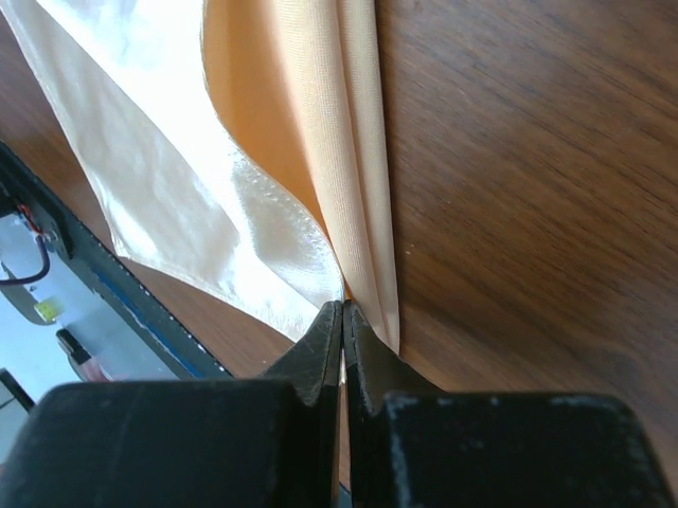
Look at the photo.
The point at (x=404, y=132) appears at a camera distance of 11.5 cm.
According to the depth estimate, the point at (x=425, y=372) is 16.8 cm from the camera.
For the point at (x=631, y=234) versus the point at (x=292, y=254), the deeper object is the point at (x=292, y=254).
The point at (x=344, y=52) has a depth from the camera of 10.7 cm.
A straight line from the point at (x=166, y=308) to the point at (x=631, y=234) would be 33.4 cm long.
